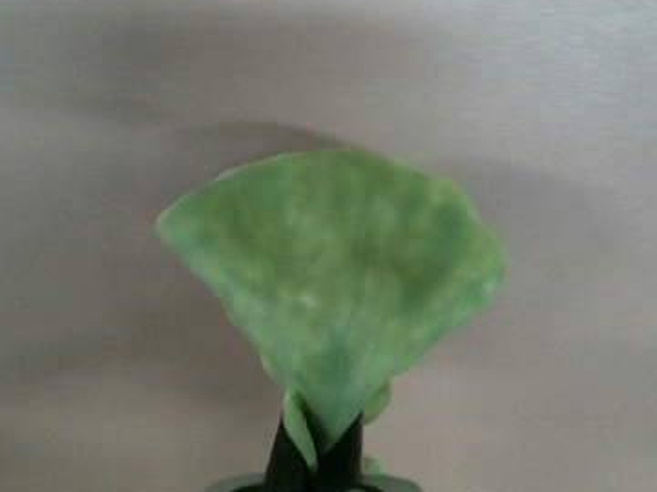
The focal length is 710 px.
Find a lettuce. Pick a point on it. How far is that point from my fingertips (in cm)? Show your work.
Where the fingertips would meet: at (322, 440), depth ≈ 16.4 cm
Lettuce: at (333, 279), depth ≈ 16.1 cm
Ahead = object depth − fingertip depth = 16.1 − 16.4 = -0.3 cm
Right of the fingertips ≈ 0.3 cm
Down from the fingertips ≈ -3.8 cm
Distance = √(ahead² + right² + down²) = √((-0.3)² + 0.3² + (-3.8)²) = 3.8 cm
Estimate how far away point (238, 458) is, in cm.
23.4
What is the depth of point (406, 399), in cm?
22.6
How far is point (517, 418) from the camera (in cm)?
22.7
